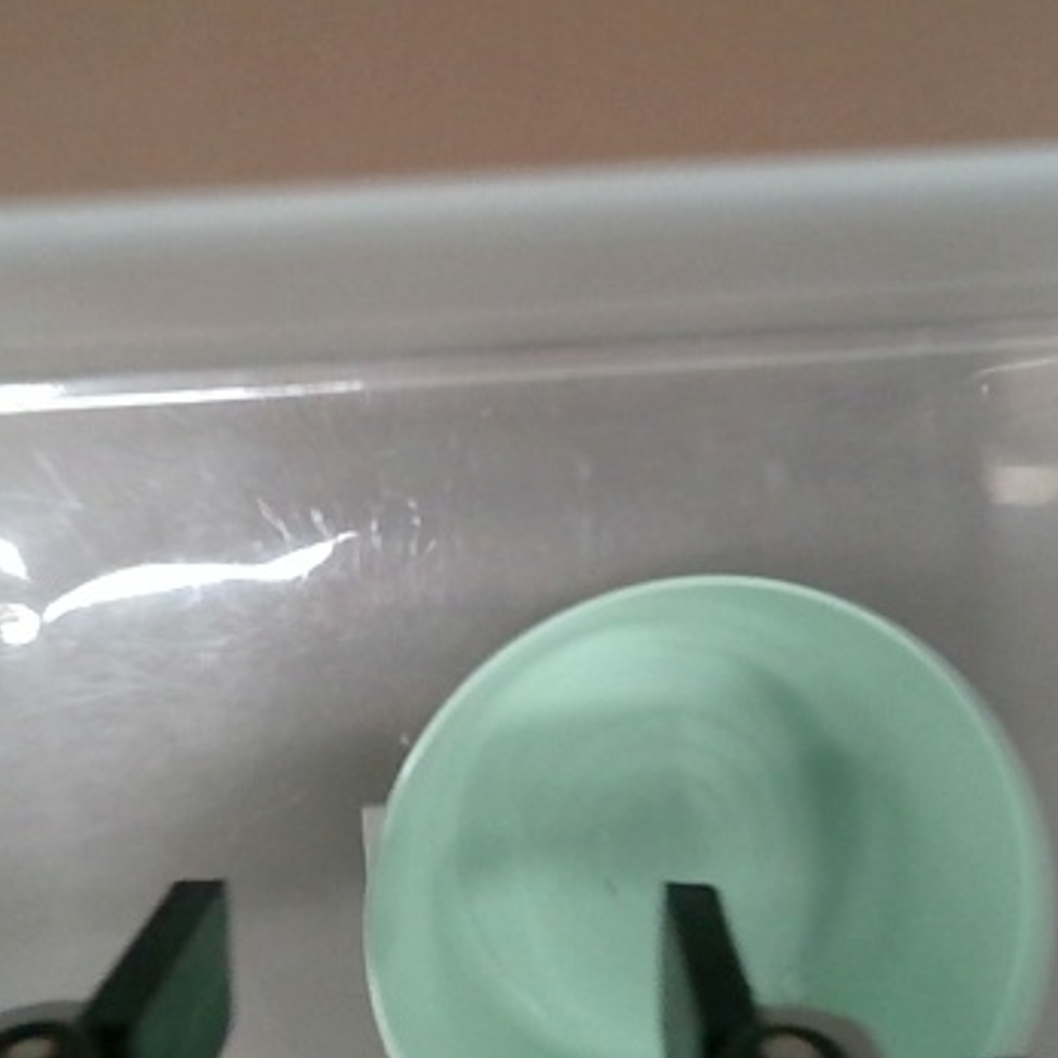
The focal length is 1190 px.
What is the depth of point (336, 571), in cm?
23.8
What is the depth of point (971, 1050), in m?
0.21
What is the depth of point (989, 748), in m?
0.22
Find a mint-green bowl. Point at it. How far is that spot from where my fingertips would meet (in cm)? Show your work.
Where the fingertips would meet: at (441, 987), depth: about 16.4 cm
Mint-green bowl: at (754, 739), depth: about 24.7 cm
Forward = object depth - fingertip depth = 24.7 - 16.4 = 8.3 cm
Right of the fingertips: about 6.0 cm
Down from the fingertips: about -2.1 cm
Distance = sqrt(forward^2 + right^2 + down^2) = sqrt(8.3^2 + 6.0^2 + (-2.1)^2) = 10.5 cm
